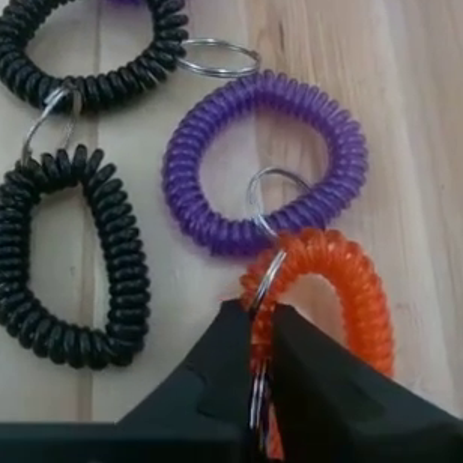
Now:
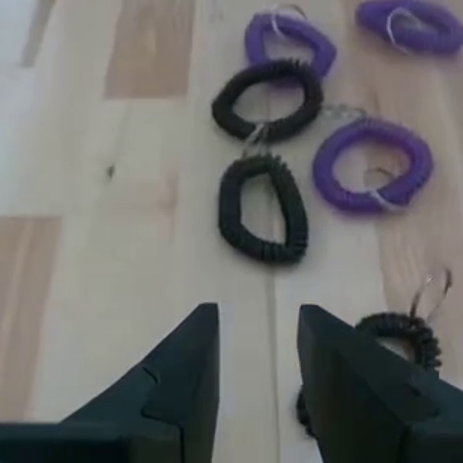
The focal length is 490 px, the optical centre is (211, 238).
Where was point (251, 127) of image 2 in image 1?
[56, 86]
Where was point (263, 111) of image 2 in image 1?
[88, 49]
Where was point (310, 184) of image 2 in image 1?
[158, 200]
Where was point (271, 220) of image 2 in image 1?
[88, 268]
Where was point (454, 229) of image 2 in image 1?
[392, 278]
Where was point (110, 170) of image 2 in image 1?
out of view
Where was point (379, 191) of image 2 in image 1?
[275, 217]
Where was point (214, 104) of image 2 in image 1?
out of view
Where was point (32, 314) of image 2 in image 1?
out of view
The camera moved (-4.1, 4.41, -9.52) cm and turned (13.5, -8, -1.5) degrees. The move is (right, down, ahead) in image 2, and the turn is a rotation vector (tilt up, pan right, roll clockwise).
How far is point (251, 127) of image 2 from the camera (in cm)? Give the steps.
Match in image 1: (56, 86)
Lens distortion: small
Without the rotation = (56, 86) rotated by (-13.5, 8, 1.5) degrees = (136, 206)
Shift in x = 136 - 251 = -115 px
Pixels from centre = 136 - 211 = -75 px
Depth = (focal length × move right - pixels from centre × move ahead) / shift = (490 × (-4.1) - (-75) × (-9.52)) / (-115) = (-2009 - 714) / (-115) = -2723 / (-115) = 23.7 cm
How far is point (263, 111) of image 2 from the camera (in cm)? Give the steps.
Match in image 1: (88, 49)
Lens distortion: small
Without the rotation = (88, 49) rotated by (-13.5, 8, 1.5) degrees = (167, 174)
Shift in x = 167 - 263 = -96 px
Pixels from centre = 167 - 211 = -44 px
Depth = (focal length × move right - pixels from centre × move ahead) / shift = (490 × (-4.1) - (-44) × (-9.52)) / (-96) = (-2009 - 418.88) / (-96) = -2427.88 / (-96) = 25.3 cm
